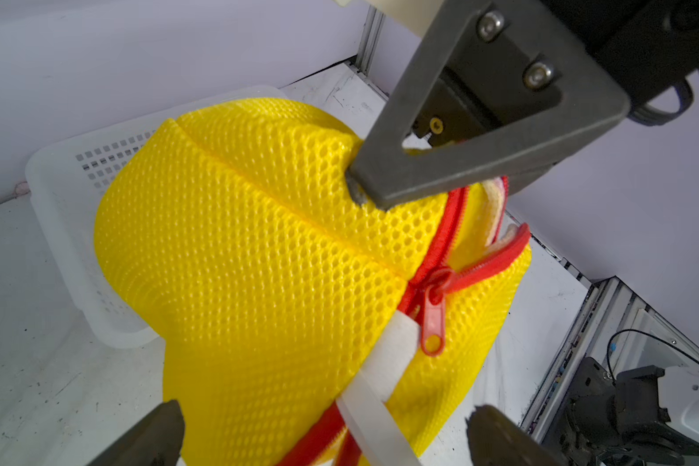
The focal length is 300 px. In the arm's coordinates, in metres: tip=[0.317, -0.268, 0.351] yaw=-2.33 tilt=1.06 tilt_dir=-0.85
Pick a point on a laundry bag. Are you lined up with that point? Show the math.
Laundry bag: pixel (256, 266)
Spot straight below the gripper: (330, 420)
Error right in the picture: about -0.027 m
Error up in the picture: about 0.042 m
Picture right, in the arm's axes = (cos(yaw), sin(yaw)) = (cos(-2.33), sin(-2.33)) = (-0.688, -0.725)
Picture up, in the arm's axes = (-sin(yaw), cos(yaw)) = (0.725, -0.688)
Move = error right * picture right + error up * picture up = -0.027 * (-0.688, -0.725) + 0.042 * (0.725, -0.688) = (0.049, -0.009) m
Target = tip + move = (0.317, -0.268) + (0.049, -0.009) = (0.366, -0.277) m
Distance to move = sqrt(0.049^2 + (-0.009)^2) = 0.050 m
Lined up (within 0.02 m)? 0.050 >= 0.02, so no
